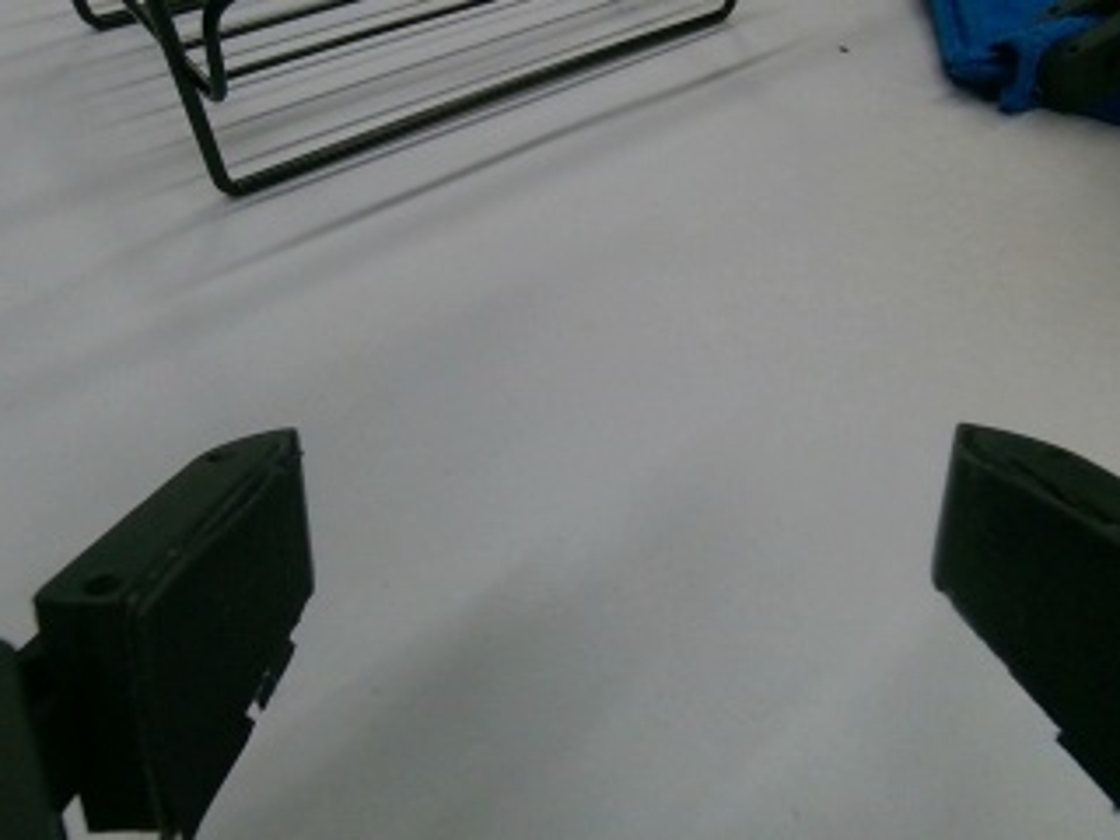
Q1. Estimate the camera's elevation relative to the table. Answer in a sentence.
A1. The camera is at 13.3cm.

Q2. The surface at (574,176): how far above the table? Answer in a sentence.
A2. It's 0.0cm up.

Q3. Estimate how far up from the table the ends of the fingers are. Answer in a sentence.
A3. The drop is 3.9cm.

